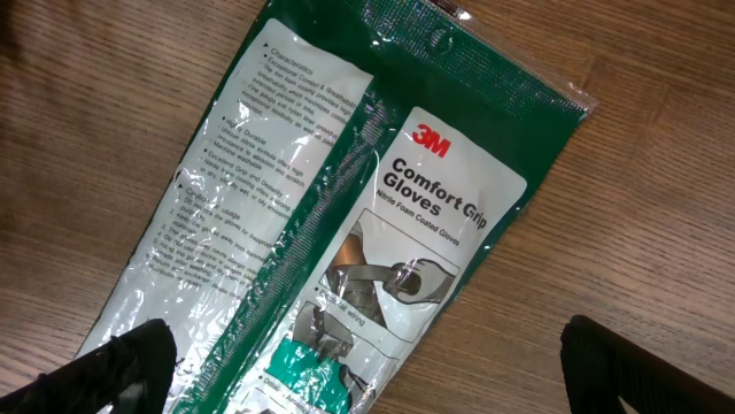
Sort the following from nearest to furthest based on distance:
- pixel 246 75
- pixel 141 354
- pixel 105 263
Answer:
pixel 141 354, pixel 246 75, pixel 105 263

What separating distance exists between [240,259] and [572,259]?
15.2 centimetres

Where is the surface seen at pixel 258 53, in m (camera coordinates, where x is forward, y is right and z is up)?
(0.153, -0.045, 0.064)

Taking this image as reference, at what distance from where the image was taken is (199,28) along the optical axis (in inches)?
6.43

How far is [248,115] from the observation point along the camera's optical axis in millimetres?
153

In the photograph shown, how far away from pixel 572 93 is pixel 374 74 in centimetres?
9.1

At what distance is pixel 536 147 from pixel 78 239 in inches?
8.39

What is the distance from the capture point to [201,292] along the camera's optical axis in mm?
161

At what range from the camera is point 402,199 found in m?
0.155

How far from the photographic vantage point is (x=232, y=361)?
0.539ft

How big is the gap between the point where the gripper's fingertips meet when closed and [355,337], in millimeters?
68

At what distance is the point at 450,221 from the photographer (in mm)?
157

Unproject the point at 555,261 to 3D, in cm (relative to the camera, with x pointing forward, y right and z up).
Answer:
(17.5, 8.8, -2.5)

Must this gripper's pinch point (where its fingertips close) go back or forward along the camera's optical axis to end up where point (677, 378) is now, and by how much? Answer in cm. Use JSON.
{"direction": "back", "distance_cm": 2.8}

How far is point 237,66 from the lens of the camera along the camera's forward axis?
15.3 cm

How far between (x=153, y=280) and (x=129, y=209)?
0.037m

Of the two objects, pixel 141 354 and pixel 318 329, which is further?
pixel 318 329

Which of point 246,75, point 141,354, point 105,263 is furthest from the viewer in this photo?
point 105,263

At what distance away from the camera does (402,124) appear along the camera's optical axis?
0.154m

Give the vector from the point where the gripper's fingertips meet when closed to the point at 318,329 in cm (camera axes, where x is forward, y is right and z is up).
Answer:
(6.5, -2.0, -1.8)

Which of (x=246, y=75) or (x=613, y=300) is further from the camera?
(x=613, y=300)

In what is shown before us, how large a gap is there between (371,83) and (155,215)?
10.7cm

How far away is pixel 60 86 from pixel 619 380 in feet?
0.744

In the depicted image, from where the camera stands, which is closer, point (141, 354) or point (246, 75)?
point (141, 354)

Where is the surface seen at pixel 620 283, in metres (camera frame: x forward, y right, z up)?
(0.177, 0.121, -0.036)

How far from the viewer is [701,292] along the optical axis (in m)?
0.177

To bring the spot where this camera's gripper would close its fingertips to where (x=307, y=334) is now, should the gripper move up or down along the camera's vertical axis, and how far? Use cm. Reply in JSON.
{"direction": "down", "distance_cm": 2.1}
